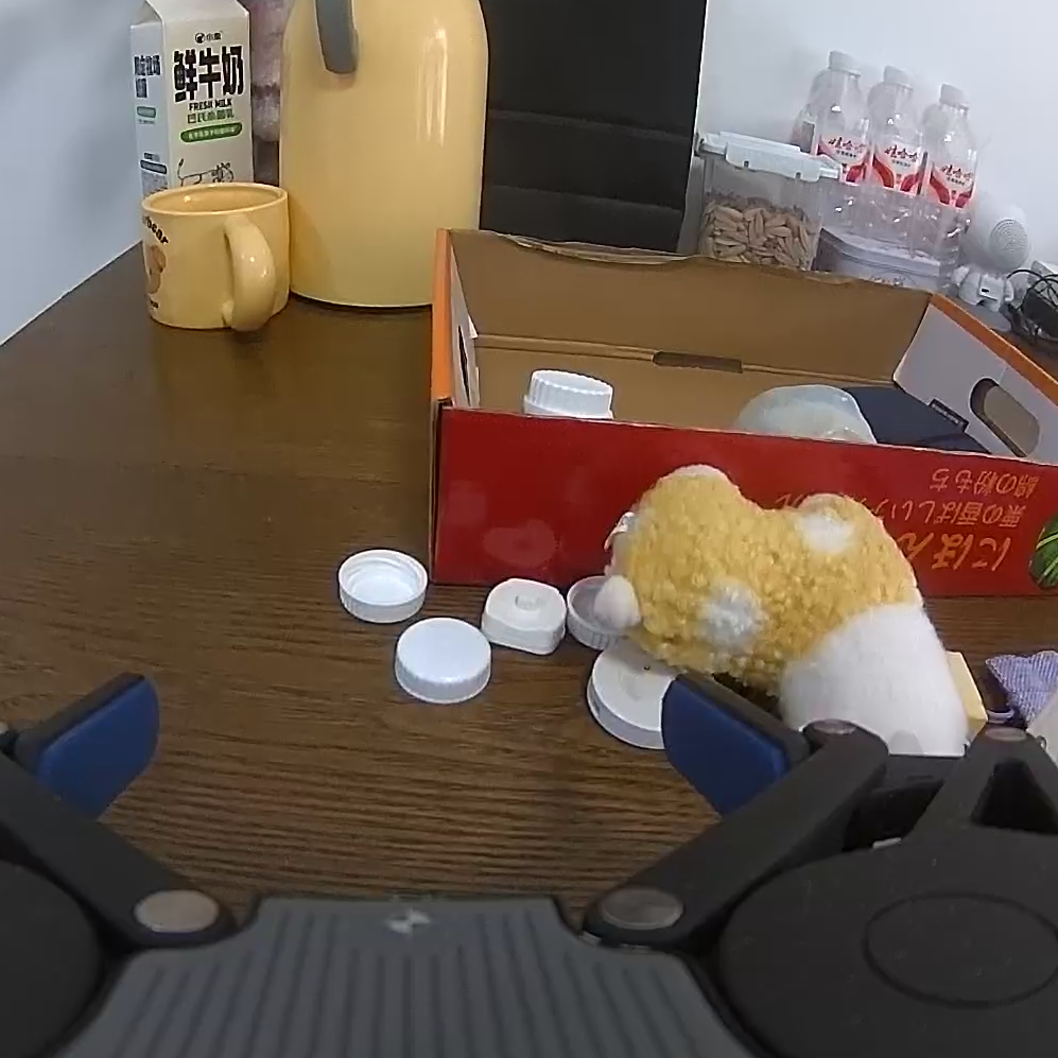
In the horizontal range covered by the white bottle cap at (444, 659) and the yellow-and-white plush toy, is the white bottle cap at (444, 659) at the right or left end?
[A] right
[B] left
B

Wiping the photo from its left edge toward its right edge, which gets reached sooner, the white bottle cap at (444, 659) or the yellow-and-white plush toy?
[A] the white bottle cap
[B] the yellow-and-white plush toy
A

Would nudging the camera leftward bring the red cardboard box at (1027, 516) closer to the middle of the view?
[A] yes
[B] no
B

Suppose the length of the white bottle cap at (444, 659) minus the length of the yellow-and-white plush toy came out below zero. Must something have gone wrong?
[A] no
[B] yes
A

